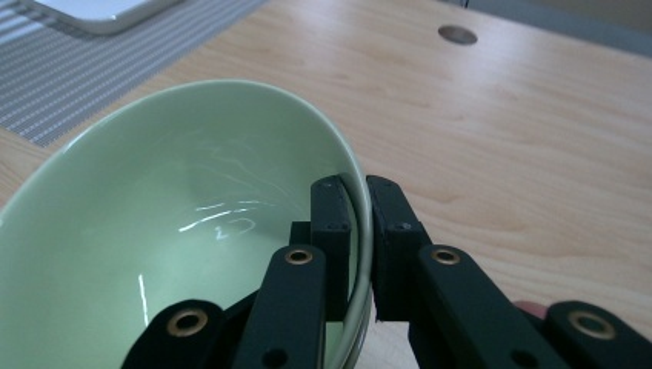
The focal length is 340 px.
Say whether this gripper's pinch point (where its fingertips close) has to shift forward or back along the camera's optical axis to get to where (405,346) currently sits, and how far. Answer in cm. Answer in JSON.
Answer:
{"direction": "forward", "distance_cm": 7.2}

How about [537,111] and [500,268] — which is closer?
[500,268]

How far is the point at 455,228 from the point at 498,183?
2.48 inches

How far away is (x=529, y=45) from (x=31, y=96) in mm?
529

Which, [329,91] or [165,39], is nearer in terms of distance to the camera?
[329,91]

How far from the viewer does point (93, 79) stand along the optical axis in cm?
30.0

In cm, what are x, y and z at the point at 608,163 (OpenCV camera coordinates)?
(24.8, -1.8, 29.1)

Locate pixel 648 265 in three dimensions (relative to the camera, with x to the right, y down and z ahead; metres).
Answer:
(0.224, 0.056, 0.231)

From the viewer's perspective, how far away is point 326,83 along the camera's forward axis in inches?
12.83

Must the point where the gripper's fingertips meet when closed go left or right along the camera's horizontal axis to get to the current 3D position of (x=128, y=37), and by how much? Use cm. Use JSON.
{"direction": "left", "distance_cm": 21.5}

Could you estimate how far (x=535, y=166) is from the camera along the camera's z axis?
280mm

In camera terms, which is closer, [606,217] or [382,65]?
[606,217]

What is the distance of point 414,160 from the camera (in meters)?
0.273

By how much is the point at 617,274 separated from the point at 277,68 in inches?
12.70

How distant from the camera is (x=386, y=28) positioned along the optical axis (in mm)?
408

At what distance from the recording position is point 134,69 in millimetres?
314

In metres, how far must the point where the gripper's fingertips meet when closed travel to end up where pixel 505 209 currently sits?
0.186

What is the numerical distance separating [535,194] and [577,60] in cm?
25.0

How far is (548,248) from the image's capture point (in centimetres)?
23.2

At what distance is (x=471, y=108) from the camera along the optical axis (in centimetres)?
32.2

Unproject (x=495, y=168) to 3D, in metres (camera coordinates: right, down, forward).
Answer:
(0.141, -0.013, 0.275)

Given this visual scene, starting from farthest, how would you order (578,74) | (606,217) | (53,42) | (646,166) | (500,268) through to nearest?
1. (578,74)
2. (53,42)
3. (646,166)
4. (606,217)
5. (500,268)

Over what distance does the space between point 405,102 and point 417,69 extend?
0.060 metres

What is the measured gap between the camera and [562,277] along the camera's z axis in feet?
0.718

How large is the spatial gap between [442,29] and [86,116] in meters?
0.397

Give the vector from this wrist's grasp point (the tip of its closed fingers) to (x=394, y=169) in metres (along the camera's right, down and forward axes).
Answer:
(0.046, -0.018, 0.153)

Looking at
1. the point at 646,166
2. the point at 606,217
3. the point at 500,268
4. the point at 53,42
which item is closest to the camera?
the point at 500,268
